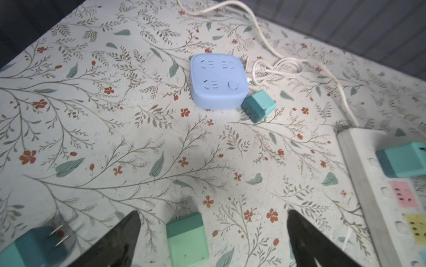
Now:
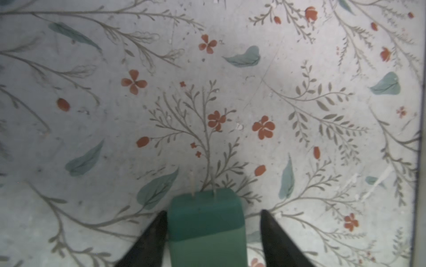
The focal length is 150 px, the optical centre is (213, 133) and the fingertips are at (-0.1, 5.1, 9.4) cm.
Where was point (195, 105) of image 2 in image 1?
[236, 208]
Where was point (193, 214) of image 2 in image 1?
out of view
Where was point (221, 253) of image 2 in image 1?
out of view
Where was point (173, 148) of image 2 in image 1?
[229, 234]
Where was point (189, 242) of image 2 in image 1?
out of view
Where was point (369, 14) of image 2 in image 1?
[308, 146]
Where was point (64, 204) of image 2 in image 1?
out of view
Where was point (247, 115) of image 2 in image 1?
[262, 210]
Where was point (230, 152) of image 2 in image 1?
[258, 233]
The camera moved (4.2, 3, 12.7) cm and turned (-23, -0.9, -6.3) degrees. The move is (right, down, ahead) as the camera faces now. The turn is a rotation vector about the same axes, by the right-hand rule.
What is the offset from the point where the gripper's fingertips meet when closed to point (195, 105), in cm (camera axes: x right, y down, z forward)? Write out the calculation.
Match in image 1: (236, 208)
Lens distortion: small, but non-square pixels can throw off triangulation
Depth ≈ 10.2 cm
Right of the camera = (x − centre x) × depth / focal length = (195 − 213) × 10.2 / 150 = -1.2 cm
Down from the camera = (y − centre y) × depth / focal length = (105 − 133) × 10.2 / 150 = -1.9 cm
From the fingertips = (right, down, depth) − fingertips = (-1.2, -1.9, 10.2) − (-0.1, 5.1, 9.4) = (-1.1, -7.0, 0.8) cm
Would closing now pinch that exact spot? no
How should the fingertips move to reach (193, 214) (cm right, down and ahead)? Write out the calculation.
Match in image 1: out of view, so can't triangulate
Depth ≈ 7.9 cm
Right of the camera ≈ -1.1 cm
Down from the camera ≈ 4.0 cm
From the fingertips = (right, down, depth) − fingertips = (-1.1, 4.0, 7.9) − (-0.1, 5.1, 9.4) = (-1.0, -1.1, -1.5) cm
Would closing now pinch that exact spot? maybe
